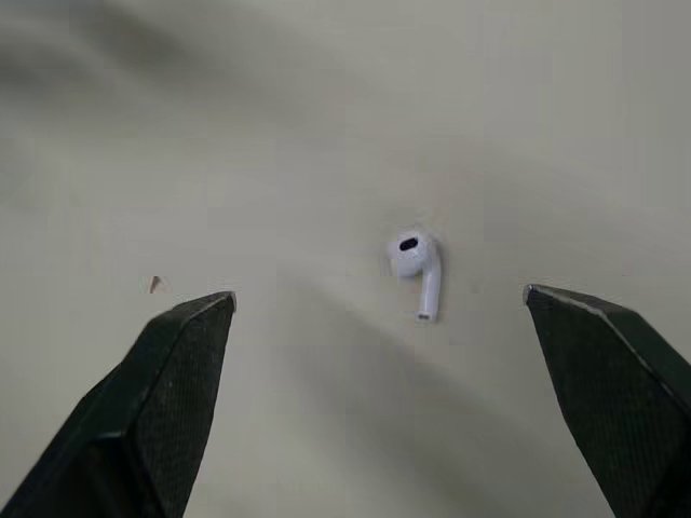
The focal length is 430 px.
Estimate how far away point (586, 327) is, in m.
0.077
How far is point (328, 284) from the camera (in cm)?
15.9
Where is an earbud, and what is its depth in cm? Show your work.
Location: (414, 253)
Edge pixels: (408, 231), (430, 321)
Apparent size = √((430 − 408)² + (321 − 231)²) = 93 px
True size ≈ 3.4 cm
Depth = focal length × true size / apparent size = 430 × 3.4 / 93 = 15.7 cm
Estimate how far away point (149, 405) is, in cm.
6.0
